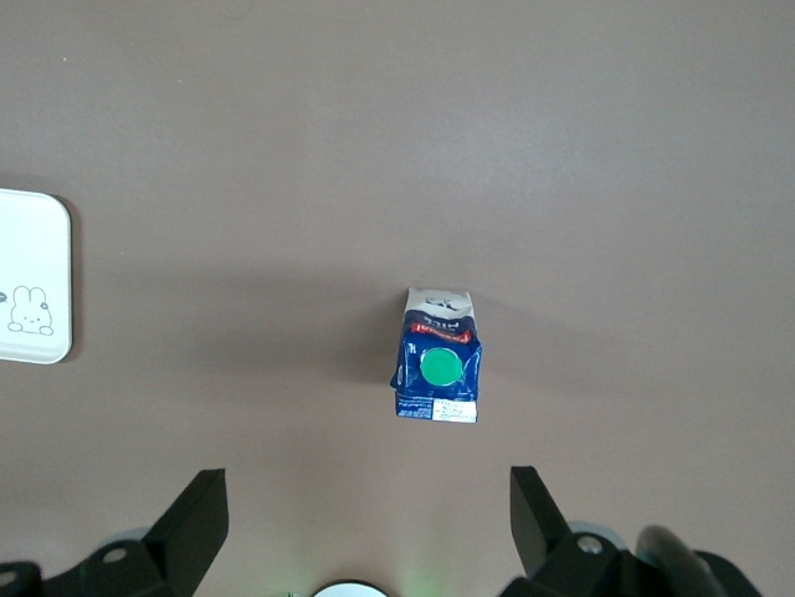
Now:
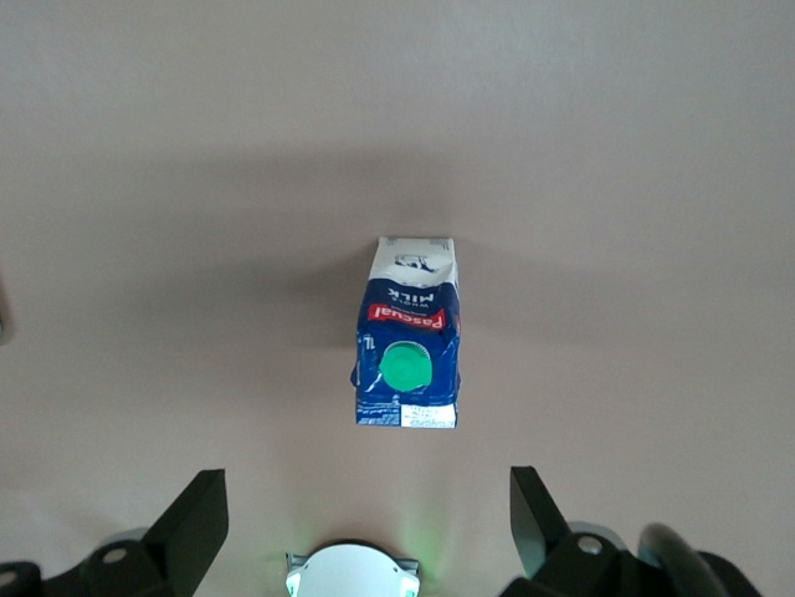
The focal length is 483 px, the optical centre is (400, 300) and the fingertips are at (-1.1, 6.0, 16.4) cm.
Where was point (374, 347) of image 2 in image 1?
[415, 352]
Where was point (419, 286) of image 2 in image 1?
[446, 318]
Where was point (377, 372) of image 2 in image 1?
[417, 371]
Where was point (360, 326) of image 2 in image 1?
[404, 336]
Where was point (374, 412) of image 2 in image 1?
[412, 405]
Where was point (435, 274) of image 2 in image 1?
[458, 311]
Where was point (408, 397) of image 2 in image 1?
[441, 392]
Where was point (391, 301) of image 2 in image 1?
[427, 324]
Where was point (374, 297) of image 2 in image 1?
[413, 320]
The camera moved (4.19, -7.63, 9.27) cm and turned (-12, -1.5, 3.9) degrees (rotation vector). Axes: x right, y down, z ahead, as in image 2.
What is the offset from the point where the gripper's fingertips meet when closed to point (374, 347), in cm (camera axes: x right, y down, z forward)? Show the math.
Match in image 1: (415, 352)
Lens distortion: small
Without the rotation = (415, 352) rotated by (12, 1.5, -3.9) degrees = (428, 249)
Disparity in y = 249 - 347 = -98 px
Pixels from centre = 249 - 300 = -51 px
Depth = (focal length * move down - pixels from centre * move ahead) / disparity = (483 * (-7.63) - (-51) * 9.27) / (-98) = (-3685.29 - (-472.77)) / (-98) = -3212.52 / (-98) = 32.8 cm
Right of the camera = (x - centre x) * depth / focal length = (374 - 400) * 32.8 / 483 = -1.8 cm
Down from the camera = (y - centre y) * depth / focal length = (347 - 300) * 32.8 / 483 = 3.2 cm
From the fingertips = (right, down, depth) - fingertips = (-1.8, 3.2, 32.8) - (-1.1, 6.0, 16.4) = (-0.7, -2.8, 16.4) cm
Is that point where the fingertips would close? no
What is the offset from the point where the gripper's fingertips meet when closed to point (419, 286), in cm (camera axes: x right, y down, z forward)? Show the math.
Match in image 1: (446, 318)
Lens distortion: small
Without the rotation = (446, 318) rotated by (12, 1.5, -3.9) degrees = (457, 212)
Disparity in y = 212 - 286 = -74 px
Pixels from centre = 212 - 300 = -88 px
Depth = (focal length * move down - pixels from centre * move ahead) / disparity = (483 * (-7.63) - (-88) * 9.27) / (-74) = (-3685.29 - (-815.76)) / (-74) = -2869.53 / (-74) = 38.8 cm
Right of the camera = (x - centre x) * depth / focal length = (419 - 400) * 38.8 / 483 = 1.5 cm
Down from the camera = (y - centre y) * depth / focal length = (286 - 300) * 38.8 / 483 = -1.1 cm
From the fingertips = (right, down, depth) - fingertips = (1.5, -1.1, 38.8) - (-1.1, 6.0, 16.4) = (2.6, -7.1, 22.4) cm
Is that point where the fingertips would close? no
